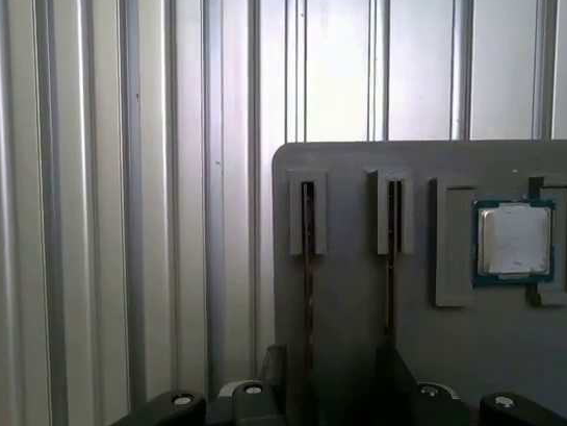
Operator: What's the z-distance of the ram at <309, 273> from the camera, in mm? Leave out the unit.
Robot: 178
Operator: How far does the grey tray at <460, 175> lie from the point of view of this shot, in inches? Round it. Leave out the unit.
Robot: 7
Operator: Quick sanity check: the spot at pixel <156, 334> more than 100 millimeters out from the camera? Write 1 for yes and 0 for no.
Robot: 1
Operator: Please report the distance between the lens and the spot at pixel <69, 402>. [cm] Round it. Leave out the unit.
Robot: 21
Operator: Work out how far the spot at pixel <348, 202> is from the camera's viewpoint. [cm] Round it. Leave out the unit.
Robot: 19
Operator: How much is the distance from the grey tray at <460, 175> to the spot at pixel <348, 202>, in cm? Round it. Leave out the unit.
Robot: 5
